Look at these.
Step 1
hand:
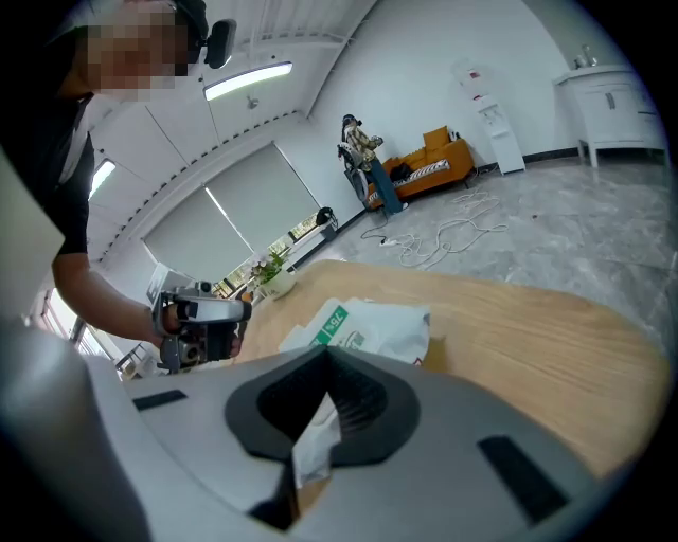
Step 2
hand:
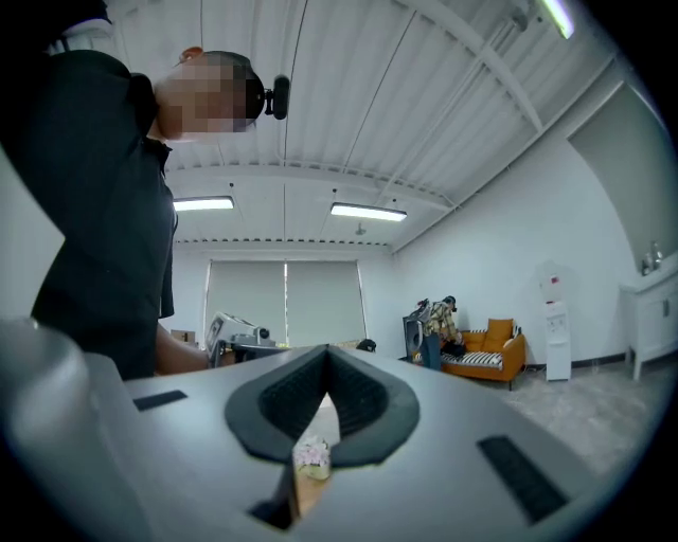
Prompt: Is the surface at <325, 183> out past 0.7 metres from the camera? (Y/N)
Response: Y.

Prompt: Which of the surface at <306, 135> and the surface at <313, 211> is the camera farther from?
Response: surface at <313, 211>

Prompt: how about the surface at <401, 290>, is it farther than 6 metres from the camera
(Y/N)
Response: N.

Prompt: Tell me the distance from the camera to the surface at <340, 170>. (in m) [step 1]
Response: 3.38

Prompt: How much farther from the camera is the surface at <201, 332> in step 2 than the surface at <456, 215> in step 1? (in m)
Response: 1.54

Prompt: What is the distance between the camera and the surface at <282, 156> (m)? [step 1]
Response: 2.98

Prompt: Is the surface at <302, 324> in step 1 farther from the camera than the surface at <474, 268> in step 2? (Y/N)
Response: N.

